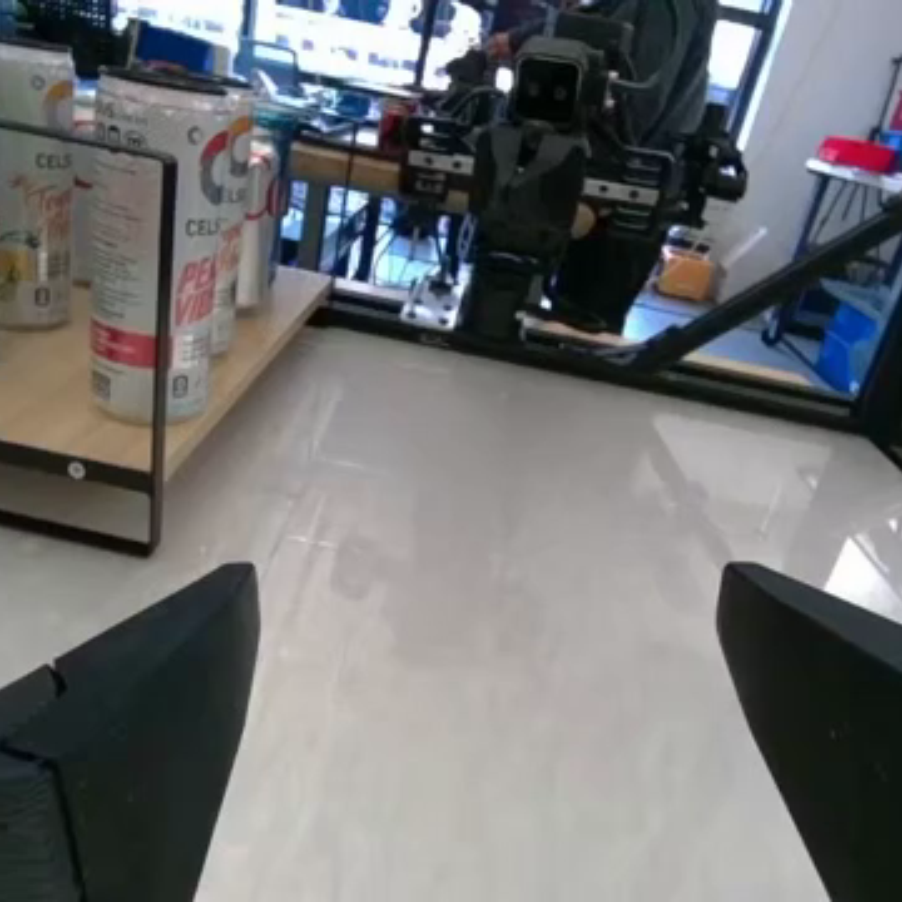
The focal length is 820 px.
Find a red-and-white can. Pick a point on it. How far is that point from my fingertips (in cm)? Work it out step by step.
Where the fingertips would meet: at (490, 602), depth ~ 11.0 cm
Red-and-white can: at (161, 111), depth ~ 33.4 cm
Forward = object depth - fingertip depth = 33.4 - 11.0 = 22.4 cm
Right of the fingertips ~ -11.5 cm
Down from the fingertips ~ -16.3 cm
Total distance = sqrt(forward**2 + right**2 + down**2) = sqrt(22.4**2 + (-11.5)**2 + (-16.3)**2) = 30.0 cm
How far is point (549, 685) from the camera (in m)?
0.356
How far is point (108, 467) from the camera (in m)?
0.362
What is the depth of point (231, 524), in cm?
42.3
